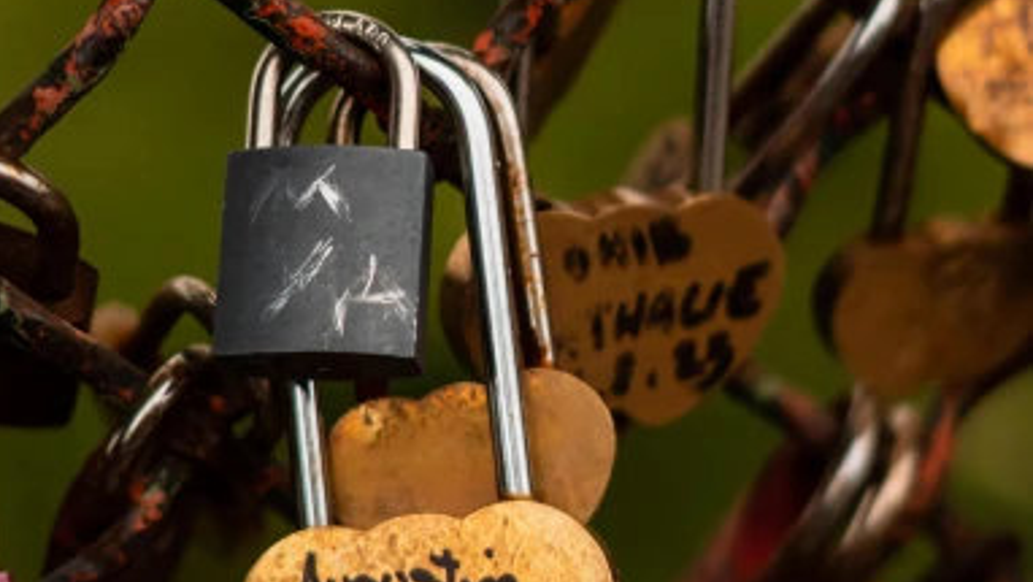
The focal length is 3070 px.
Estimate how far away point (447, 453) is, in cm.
35.6
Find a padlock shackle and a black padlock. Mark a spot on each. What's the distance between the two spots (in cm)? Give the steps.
Padlock shackle: pixel (482, 239), depth ≈ 35.4 cm
Black padlock: pixel (325, 242), depth ≈ 34.5 cm
Offset in the image plane ≈ 1.8 cm
Depth offset = 35.4 − 34.5 = 0.9 cm
Straight-line distance = √(offset in the image plane² + depth offset²) = √(1.8² + 0.9²) = 2.0 cm
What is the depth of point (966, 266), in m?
0.466
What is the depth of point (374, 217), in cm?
34.5
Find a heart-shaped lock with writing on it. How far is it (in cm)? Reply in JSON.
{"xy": [434, 575], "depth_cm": 34.5}
